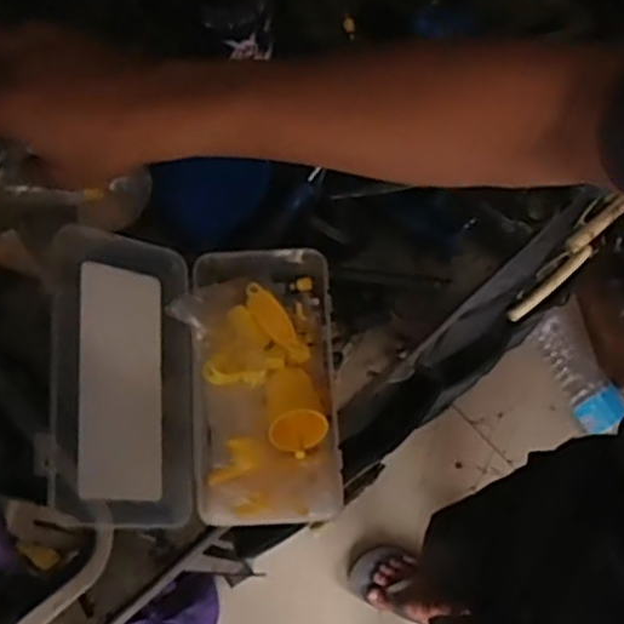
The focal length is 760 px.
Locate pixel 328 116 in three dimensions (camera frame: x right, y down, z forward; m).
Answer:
(0.009, -0.108, 0.430)

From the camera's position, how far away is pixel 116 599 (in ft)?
1.745

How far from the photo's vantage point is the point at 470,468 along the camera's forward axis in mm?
1413

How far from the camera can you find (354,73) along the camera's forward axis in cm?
41.5

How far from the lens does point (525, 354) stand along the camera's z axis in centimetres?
144.4

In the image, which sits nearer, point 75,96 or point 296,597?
point 75,96

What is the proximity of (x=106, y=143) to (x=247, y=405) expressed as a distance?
195mm

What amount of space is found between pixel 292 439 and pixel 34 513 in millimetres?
171

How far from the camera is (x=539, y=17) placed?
2.314 ft

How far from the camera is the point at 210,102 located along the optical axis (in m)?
0.441

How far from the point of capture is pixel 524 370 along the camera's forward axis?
1441 millimetres

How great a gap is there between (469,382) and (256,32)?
721 mm

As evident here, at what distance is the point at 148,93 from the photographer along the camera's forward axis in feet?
1.469

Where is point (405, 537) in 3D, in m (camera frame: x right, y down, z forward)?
(0.172, 0.414, 1.366)

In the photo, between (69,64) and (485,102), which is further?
(69,64)

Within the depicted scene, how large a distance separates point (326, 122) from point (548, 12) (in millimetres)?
380

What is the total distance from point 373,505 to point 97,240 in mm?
997

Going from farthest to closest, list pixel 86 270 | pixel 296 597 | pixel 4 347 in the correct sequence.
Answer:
pixel 296 597
pixel 4 347
pixel 86 270

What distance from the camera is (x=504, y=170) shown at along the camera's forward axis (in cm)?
42.3

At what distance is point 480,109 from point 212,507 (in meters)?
0.298

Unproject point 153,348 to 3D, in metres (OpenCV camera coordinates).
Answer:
(-0.107, 0.025, 0.507)

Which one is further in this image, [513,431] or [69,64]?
[513,431]

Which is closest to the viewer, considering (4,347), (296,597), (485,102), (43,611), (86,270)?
(485,102)
